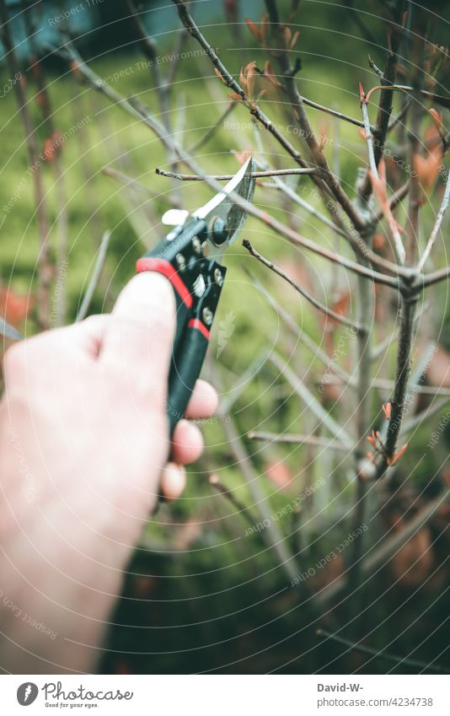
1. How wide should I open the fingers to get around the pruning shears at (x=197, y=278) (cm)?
Probably around 5.1 cm.
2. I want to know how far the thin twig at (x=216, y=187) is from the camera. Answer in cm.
36.6 cm or so.
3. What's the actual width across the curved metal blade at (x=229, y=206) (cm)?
Somewhere near 2.1 cm.
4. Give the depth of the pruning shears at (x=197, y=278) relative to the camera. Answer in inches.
The camera is 16.1 in from the pruning shears at (x=197, y=278).
